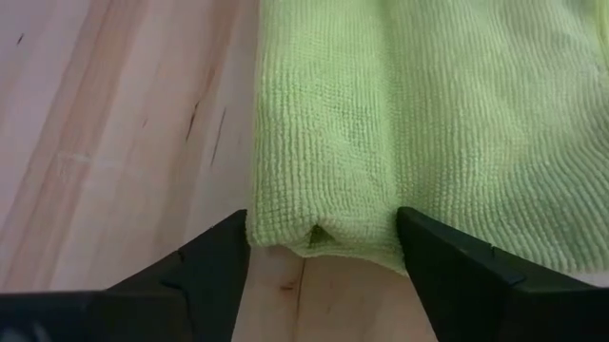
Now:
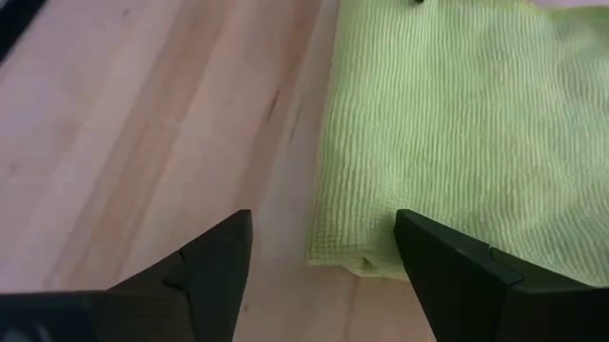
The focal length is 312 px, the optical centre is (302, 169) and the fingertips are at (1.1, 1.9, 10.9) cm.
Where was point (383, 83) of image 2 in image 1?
[315, 37]
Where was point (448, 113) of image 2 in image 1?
[386, 67]
